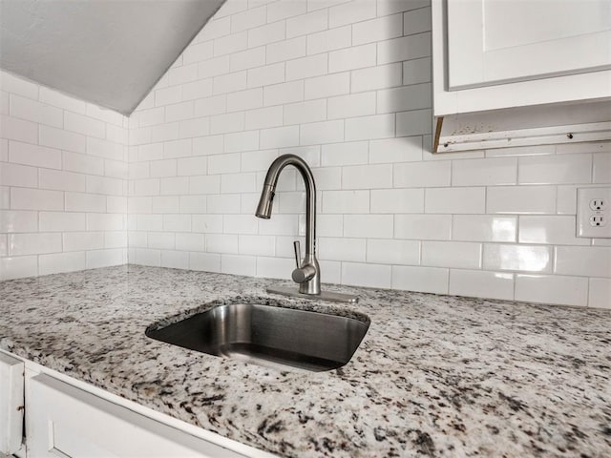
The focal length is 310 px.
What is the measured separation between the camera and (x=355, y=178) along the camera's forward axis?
109 centimetres

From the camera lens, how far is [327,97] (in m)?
1.13

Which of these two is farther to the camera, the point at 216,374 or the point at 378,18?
the point at 378,18

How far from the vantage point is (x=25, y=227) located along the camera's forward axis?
1.18 metres

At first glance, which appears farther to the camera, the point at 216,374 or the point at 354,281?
the point at 354,281

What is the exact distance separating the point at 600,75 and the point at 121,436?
1007 millimetres

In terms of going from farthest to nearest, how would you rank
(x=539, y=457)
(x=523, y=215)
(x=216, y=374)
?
(x=523, y=215)
(x=216, y=374)
(x=539, y=457)

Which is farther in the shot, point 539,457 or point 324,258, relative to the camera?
point 324,258

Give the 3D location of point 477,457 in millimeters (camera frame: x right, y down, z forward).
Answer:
(167, 222, 303)

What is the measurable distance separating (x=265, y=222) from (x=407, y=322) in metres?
0.69

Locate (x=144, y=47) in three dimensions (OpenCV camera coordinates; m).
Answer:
(-0.68, -0.77, 1.33)

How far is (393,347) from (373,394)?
0.57 ft

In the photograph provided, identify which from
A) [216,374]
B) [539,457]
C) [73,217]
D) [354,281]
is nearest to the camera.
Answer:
[539,457]

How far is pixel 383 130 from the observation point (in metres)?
1.05

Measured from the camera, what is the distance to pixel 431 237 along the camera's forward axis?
3.25 feet

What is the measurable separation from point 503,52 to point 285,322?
837 mm

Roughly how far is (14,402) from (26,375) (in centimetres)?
5

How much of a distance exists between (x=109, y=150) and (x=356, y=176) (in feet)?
3.94

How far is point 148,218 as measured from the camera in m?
1.51

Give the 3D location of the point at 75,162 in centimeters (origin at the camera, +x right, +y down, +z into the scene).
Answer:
(-99, -29, 135)

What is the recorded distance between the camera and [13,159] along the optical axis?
1.15 m

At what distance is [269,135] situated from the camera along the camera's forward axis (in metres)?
1.23

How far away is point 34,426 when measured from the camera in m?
0.58
